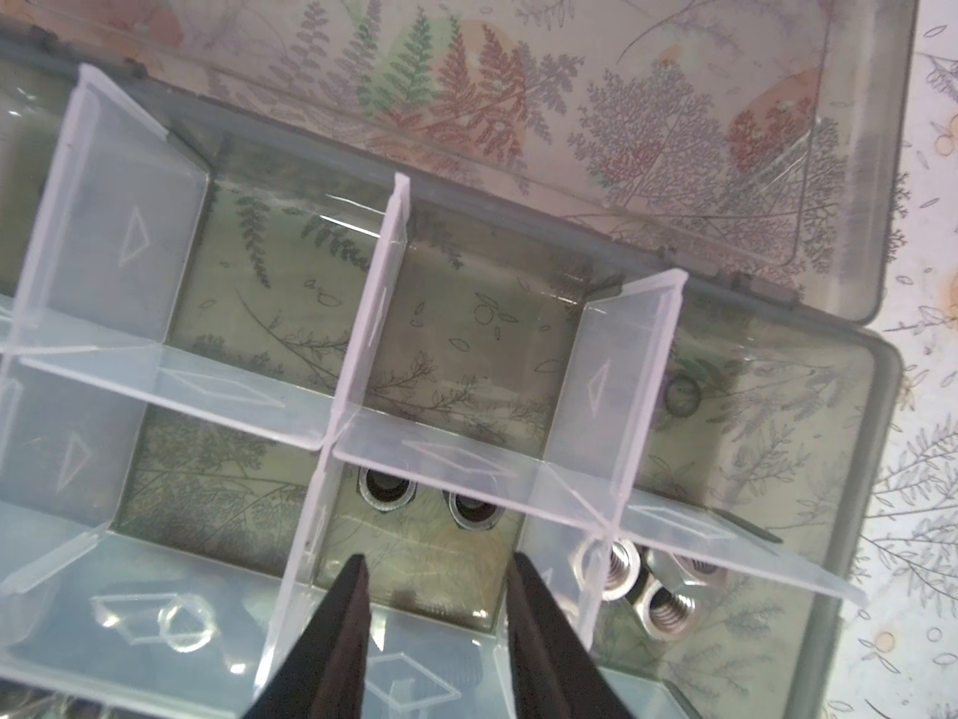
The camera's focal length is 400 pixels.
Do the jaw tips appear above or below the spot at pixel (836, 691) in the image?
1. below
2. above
2. above
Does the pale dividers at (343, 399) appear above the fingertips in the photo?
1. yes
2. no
1. yes
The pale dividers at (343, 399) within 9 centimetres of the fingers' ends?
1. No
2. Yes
2. Yes
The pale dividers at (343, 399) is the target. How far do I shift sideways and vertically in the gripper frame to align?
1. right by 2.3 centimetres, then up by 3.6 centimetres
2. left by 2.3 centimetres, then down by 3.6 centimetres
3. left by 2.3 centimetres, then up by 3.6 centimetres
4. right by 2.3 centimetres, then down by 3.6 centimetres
3. left by 2.3 centimetres, then up by 3.6 centimetres
